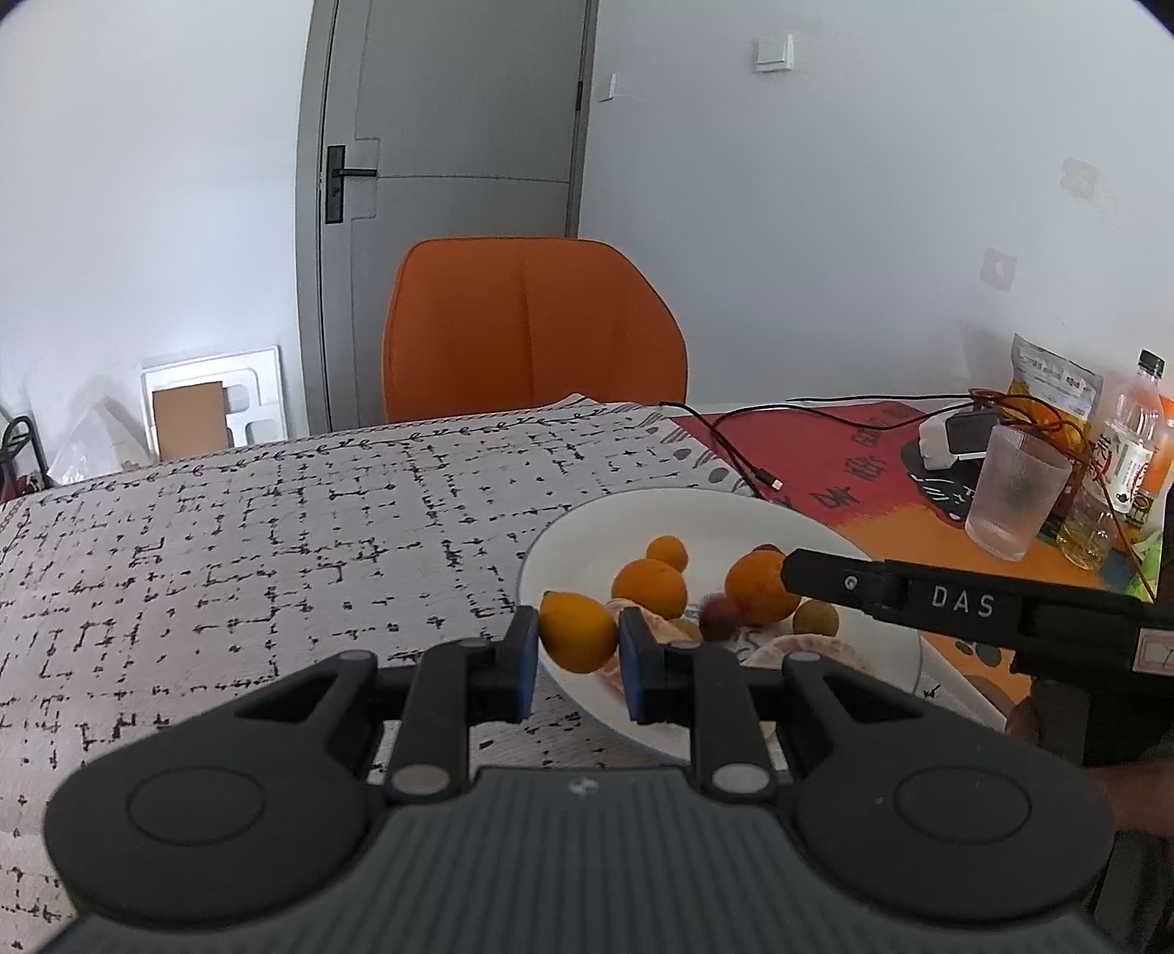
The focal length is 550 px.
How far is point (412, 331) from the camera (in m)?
0.627
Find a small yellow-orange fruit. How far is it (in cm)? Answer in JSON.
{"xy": [756, 588], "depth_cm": 26.6}
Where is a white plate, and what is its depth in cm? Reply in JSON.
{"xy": [585, 548], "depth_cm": 29.3}
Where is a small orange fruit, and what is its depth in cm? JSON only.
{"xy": [646, 581], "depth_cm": 26.0}
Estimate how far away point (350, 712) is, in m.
0.074
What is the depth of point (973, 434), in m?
0.491
